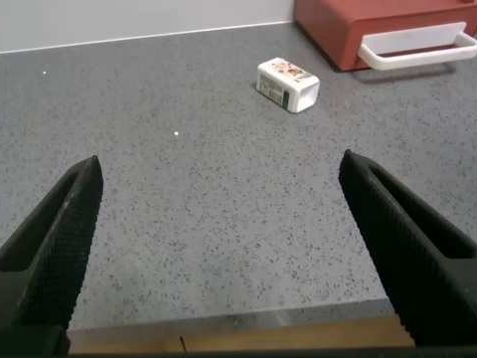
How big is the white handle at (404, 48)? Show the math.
Real size ~ 15.4 cm
Endpoints: (359, 54), (474, 39)
Size in the image = sqrt((474 - 359)**2 + (54 - 39)**2) = 116 px
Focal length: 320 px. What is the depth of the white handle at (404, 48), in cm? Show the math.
Distance from the camera = focal length * real size / size in the image = 320 * 15.4 / 116 = 42.5 cm
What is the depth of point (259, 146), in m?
0.388
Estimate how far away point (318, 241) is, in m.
0.292
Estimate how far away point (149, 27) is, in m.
0.633
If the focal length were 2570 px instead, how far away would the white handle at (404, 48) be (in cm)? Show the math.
Distance from the camera = focal length * real size / size in the image = 2570 * 15.4 / 116 = 341.2 cm
